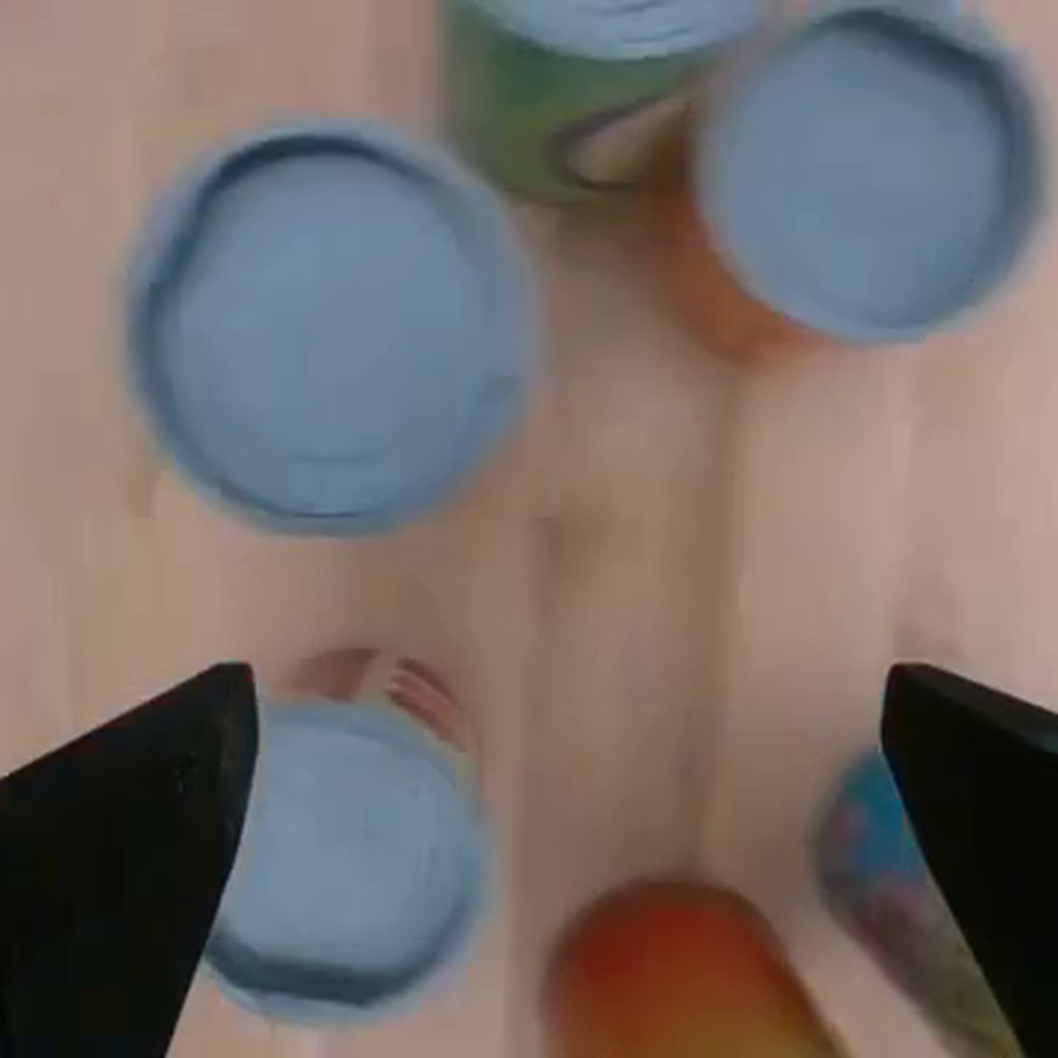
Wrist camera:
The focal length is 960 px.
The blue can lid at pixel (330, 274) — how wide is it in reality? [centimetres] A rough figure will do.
6 centimetres.

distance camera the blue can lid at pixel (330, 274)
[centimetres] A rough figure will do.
15 centimetres.

